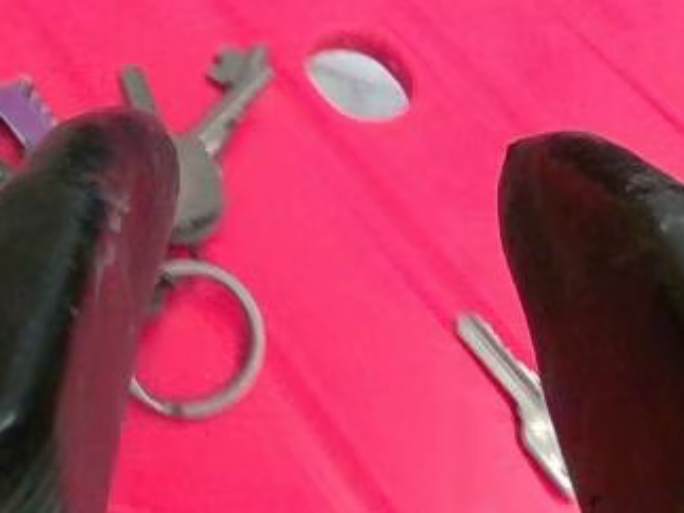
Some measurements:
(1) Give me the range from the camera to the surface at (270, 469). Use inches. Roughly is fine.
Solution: Maybe 7 in.
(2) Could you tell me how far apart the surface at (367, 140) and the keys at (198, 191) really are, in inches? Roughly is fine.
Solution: My estimate is 2 in.
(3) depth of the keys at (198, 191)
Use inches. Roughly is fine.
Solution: 8 in from the camera.
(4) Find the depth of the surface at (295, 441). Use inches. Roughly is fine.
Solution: 7 in.
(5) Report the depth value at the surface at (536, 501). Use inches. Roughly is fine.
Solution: I'd say 8 in.
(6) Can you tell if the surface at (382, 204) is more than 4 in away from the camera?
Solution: Yes.
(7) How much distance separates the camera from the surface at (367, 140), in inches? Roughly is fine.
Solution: About 9 in.
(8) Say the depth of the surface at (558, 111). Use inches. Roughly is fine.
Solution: 10 in.
